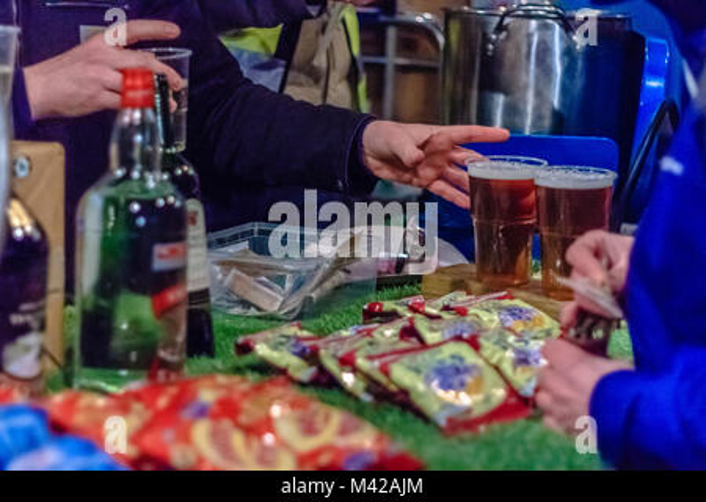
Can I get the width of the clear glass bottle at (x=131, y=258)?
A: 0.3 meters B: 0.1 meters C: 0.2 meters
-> B
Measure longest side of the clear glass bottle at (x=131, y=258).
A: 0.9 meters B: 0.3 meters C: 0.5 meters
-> B
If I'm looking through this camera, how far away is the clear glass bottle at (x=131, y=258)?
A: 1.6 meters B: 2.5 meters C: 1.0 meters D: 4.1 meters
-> A
